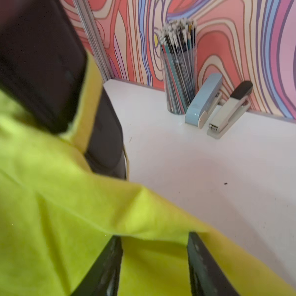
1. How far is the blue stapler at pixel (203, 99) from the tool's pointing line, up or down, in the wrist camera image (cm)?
0.6 cm up
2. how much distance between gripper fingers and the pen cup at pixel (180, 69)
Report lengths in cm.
35.9 cm
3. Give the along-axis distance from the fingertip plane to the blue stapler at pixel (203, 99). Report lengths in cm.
34.5 cm
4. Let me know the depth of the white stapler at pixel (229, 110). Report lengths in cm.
38.1 cm
